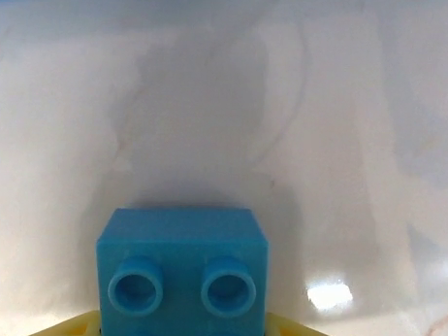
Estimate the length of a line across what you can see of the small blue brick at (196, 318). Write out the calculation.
Actual span ≈ 3.1 cm
Edges: (102, 318), (264, 318)
Apparent span = 264 - 102 = 162 px
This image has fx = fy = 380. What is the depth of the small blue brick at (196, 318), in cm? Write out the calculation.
Depth = focal length × actual span / apparent span = 380 × 3.1 / 162 = 7.3 cm
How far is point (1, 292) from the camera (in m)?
0.10
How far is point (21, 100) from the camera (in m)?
0.09
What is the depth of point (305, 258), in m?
0.09
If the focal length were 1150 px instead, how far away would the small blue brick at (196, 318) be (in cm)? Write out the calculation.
Depth = focal length × actual span / apparent span = 1150 × 3.1 / 162 = 22.0 cm
